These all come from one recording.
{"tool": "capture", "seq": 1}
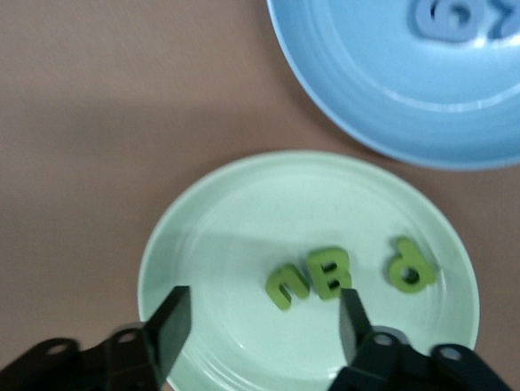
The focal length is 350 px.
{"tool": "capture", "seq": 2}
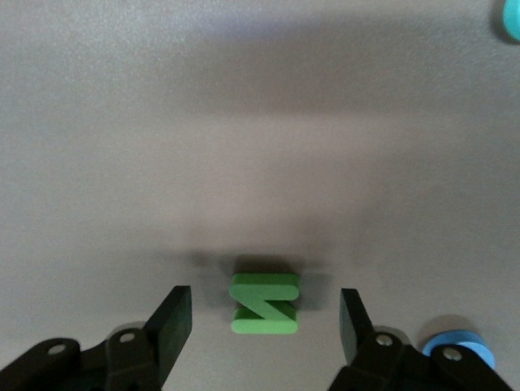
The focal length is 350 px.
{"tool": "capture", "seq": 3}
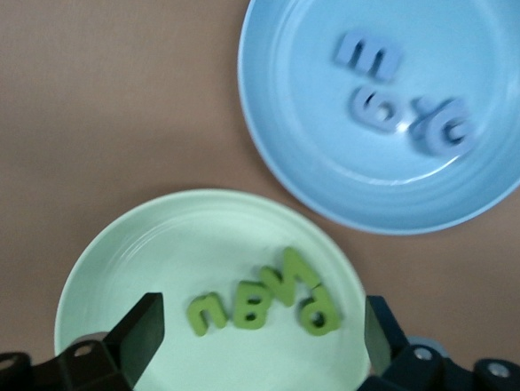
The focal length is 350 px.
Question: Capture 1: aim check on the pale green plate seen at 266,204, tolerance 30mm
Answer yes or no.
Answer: no

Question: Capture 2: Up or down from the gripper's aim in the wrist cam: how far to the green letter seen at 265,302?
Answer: In the eye-in-hand camera, the up/down gap between the gripper's aim and the green letter seen at 265,302 is 7mm up.

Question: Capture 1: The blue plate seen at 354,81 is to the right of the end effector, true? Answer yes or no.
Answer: yes

